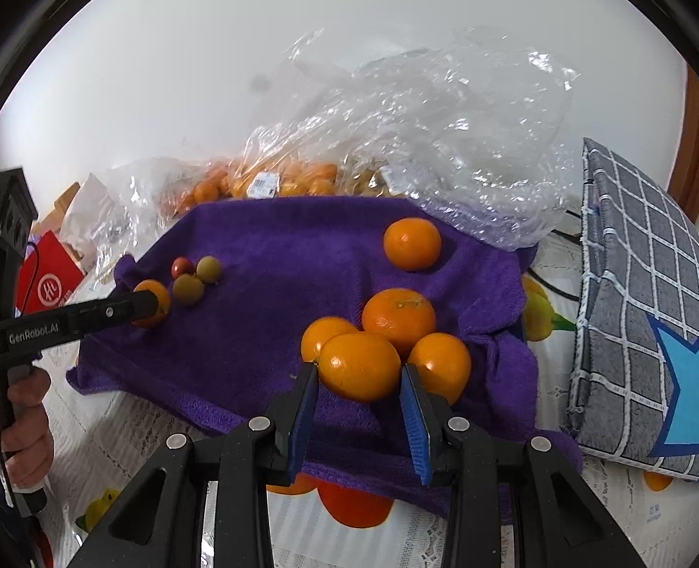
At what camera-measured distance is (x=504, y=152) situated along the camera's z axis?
0.193 m

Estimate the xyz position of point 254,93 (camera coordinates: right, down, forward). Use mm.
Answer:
(-147, -295, 342)

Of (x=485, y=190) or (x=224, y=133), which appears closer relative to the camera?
(x=485, y=190)

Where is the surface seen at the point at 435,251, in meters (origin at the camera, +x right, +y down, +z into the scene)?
(0.061, -0.023, 0.193)

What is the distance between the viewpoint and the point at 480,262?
183 millimetres

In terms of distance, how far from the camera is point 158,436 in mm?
135

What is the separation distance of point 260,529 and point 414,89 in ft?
1.090

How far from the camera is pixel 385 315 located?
147 mm

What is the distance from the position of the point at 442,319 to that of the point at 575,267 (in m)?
0.154

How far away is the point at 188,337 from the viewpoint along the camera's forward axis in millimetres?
190

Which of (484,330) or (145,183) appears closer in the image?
(484,330)

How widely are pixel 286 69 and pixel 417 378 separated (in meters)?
0.417

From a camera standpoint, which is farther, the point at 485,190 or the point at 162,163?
the point at 162,163

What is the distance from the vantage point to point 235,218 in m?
0.284

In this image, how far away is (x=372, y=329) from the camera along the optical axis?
5.84 inches

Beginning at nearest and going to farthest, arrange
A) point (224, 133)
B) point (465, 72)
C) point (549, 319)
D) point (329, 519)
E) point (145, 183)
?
point (329, 519)
point (549, 319)
point (465, 72)
point (145, 183)
point (224, 133)

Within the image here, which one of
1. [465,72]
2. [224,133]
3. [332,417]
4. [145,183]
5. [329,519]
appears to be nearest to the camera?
[329,519]

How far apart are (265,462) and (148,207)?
404mm

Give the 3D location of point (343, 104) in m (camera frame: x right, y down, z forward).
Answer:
(-0.010, -0.232, 0.308)

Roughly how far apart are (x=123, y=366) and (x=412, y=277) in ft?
0.705

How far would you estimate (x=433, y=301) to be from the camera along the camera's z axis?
0.178 meters

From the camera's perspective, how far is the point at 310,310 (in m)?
0.194

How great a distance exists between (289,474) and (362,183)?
0.270 metres
